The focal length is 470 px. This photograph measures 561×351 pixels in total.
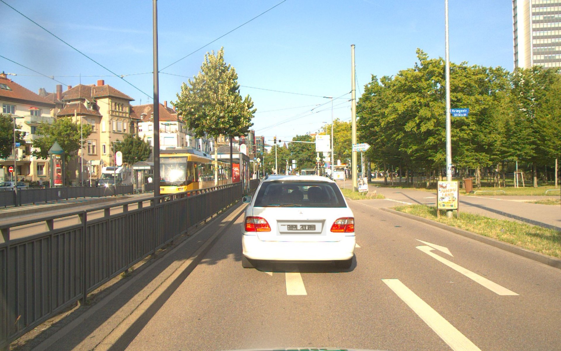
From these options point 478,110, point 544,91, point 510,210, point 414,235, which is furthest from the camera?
point 544,91

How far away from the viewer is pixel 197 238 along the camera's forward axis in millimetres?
10416

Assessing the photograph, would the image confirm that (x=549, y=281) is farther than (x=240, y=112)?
No

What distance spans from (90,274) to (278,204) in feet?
8.55

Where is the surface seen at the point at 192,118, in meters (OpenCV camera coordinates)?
(-3.80, -2.11, 19.38)

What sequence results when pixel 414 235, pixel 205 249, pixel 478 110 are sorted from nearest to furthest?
pixel 205 249, pixel 414 235, pixel 478 110

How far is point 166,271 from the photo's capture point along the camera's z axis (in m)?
6.82

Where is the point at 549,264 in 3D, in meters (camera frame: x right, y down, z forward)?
(4.50, 1.50, 8.05)

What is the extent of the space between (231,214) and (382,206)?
893cm

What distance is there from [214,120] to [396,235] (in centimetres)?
982

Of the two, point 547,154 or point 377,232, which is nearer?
point 377,232

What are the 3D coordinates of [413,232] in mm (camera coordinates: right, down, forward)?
(3368, 1479, 12355)

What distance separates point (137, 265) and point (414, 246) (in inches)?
233

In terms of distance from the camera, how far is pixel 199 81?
63.1ft

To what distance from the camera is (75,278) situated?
4.71 meters

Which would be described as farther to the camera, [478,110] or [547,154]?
[547,154]

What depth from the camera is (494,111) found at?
1331 inches

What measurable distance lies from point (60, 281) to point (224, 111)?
15.3 metres

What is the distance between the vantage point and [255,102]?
20608 mm

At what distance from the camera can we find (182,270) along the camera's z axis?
6.96 metres

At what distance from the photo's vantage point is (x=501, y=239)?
10257 millimetres

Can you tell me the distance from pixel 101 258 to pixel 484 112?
111 feet

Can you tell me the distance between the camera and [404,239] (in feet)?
36.3
